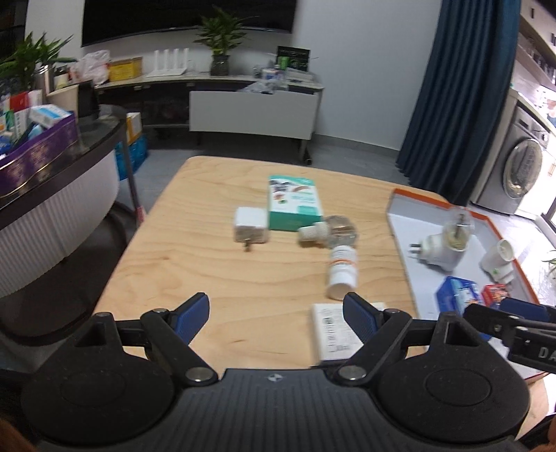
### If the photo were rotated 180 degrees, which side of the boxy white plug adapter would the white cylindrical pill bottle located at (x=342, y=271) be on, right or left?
Left

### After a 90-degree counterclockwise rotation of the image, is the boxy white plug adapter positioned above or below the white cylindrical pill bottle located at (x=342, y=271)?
Below

